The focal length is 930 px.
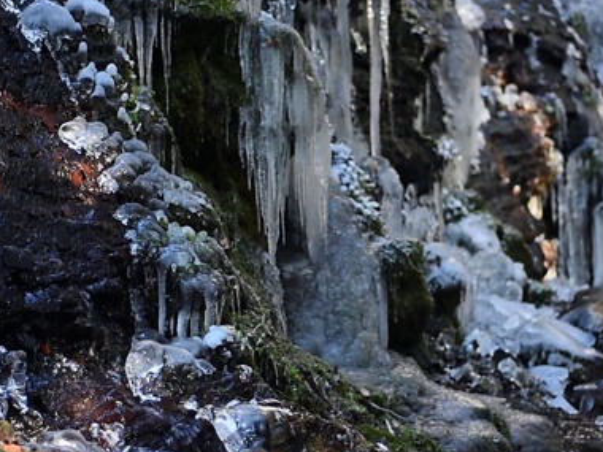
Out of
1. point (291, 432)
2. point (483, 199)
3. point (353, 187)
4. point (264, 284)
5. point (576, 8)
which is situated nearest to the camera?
point (291, 432)

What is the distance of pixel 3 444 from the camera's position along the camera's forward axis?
375cm

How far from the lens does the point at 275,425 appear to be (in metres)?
4.86

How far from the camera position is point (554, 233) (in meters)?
16.7

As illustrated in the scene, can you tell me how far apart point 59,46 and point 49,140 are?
2.50 feet

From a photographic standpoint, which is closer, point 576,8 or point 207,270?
point 207,270

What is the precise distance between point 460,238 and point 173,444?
10.3 m

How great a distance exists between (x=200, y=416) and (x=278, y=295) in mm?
3413

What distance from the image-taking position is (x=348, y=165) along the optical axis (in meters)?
10.6

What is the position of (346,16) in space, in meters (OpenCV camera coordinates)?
(0.62, -2.89, 12.91)

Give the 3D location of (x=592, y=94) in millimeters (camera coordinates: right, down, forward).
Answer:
(5557, -2512, 17766)

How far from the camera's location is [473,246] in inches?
559

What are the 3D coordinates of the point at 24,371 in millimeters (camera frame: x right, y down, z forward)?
(-1416, 747, 4778)

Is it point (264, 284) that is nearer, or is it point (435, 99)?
point (264, 284)

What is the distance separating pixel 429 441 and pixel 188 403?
2.09 m

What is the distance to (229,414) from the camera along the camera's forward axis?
4.80 metres

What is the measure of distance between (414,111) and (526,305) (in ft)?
12.3

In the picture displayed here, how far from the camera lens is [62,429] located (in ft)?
14.6

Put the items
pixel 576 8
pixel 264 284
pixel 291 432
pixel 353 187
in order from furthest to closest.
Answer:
pixel 576 8, pixel 353 187, pixel 264 284, pixel 291 432

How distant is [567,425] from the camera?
342 inches

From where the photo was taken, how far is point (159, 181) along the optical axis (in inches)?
232

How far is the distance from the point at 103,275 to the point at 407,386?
3331 mm

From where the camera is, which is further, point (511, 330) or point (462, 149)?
point (462, 149)
